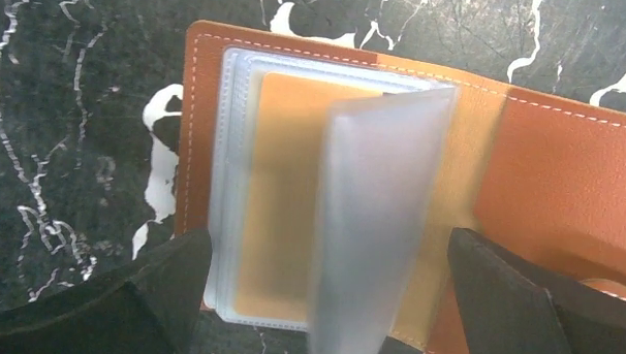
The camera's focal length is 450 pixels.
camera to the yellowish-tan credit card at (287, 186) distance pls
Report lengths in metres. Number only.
0.146
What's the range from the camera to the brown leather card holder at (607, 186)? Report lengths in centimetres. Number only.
12.3
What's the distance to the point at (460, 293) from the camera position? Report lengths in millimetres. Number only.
133
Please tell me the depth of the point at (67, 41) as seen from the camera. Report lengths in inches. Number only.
5.7
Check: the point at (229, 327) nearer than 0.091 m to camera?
No
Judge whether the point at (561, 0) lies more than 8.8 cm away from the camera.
Yes
